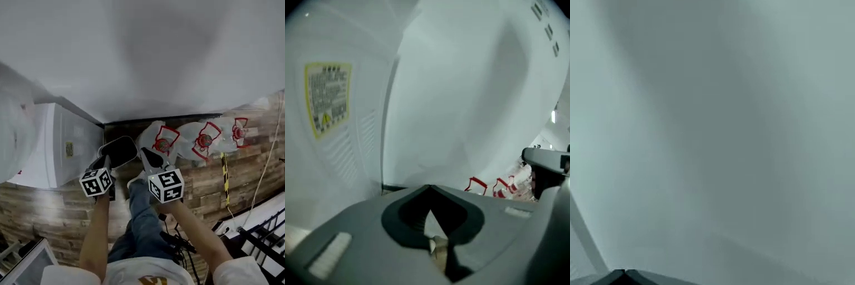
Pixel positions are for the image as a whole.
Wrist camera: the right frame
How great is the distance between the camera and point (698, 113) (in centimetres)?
24.9

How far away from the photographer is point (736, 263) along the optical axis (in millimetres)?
287

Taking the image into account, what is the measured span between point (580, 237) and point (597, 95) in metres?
0.318

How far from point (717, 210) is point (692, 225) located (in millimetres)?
53

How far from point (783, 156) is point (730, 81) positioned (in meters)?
0.123

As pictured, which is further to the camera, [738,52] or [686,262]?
[686,262]

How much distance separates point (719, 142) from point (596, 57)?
0.236m

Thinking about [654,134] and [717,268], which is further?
[717,268]

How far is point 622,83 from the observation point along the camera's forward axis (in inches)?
9.43

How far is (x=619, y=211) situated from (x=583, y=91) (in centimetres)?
24.1

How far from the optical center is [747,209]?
0.270 metres

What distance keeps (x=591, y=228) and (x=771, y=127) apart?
40.4 centimetres

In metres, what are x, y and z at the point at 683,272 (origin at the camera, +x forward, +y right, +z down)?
(0.293, -0.037, 0.267)

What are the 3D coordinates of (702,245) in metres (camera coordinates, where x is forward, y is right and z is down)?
(0.282, -0.005, 0.183)

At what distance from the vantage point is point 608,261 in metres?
0.295

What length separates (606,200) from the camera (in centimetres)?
26.9

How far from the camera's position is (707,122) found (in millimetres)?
251

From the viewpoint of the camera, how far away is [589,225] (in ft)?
0.911

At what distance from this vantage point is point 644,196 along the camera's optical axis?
267 millimetres

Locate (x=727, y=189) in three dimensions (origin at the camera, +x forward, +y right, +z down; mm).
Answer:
(265, 24, 69)
